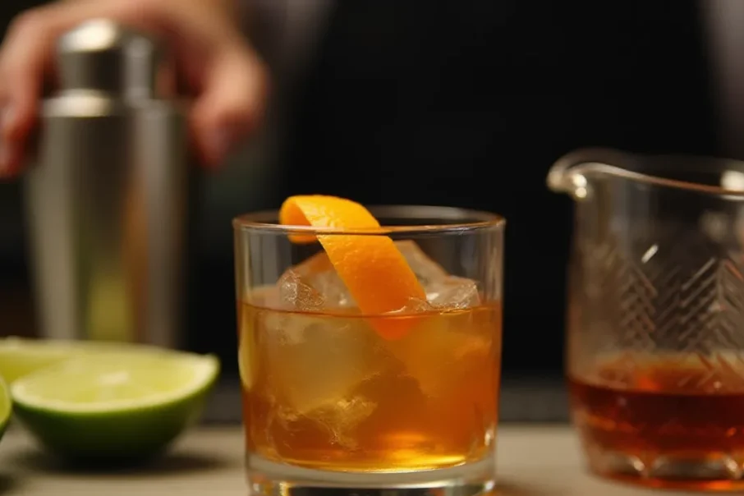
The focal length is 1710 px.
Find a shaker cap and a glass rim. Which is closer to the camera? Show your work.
Shaker cap: pixel (107, 60), depth ≈ 74.2 cm
Glass rim: pixel (384, 212), depth ≈ 61.7 cm
Compare the depths: 61.7 < 74.2
Closer to the camera: glass rim
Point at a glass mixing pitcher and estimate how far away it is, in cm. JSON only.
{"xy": [684, 315], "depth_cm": 60.0}
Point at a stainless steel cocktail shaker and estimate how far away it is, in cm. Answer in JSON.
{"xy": [109, 195], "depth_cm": 75.7}
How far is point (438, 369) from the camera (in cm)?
55.4
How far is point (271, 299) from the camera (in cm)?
56.4
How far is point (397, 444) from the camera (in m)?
0.55
